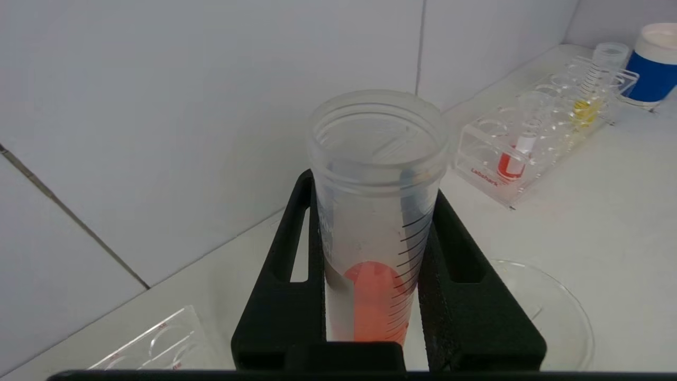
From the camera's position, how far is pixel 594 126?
19.16 inches

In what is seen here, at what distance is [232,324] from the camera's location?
347 mm

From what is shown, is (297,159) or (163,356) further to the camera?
(297,159)

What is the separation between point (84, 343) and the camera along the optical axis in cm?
34.6

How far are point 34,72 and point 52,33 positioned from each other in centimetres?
2.9

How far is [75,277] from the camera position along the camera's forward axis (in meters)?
0.319

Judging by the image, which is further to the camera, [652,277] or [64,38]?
[652,277]

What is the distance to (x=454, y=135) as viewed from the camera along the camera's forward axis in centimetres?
51.6

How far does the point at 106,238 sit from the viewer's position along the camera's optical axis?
12.45 inches

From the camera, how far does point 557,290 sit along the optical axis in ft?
1.126

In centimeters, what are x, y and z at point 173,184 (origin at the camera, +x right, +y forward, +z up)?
(-15.7, 32.9, 0.3)

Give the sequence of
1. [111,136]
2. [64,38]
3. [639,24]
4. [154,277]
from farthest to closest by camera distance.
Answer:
[639,24] > [154,277] > [111,136] > [64,38]

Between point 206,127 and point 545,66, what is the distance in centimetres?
62.1

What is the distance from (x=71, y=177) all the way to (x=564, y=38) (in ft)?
2.753

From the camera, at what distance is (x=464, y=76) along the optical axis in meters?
0.524

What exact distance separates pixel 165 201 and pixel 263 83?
15.0cm

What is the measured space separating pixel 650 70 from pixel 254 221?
600 millimetres

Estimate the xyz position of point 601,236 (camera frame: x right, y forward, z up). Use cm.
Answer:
(30.0, 38.1, -5.4)

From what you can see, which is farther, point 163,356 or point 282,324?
point 163,356

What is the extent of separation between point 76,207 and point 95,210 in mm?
14

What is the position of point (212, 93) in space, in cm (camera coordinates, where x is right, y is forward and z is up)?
(-11.0, 30.5, 8.4)

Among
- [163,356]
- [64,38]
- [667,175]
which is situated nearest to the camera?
[64,38]

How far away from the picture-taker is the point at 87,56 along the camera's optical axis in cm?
23.6
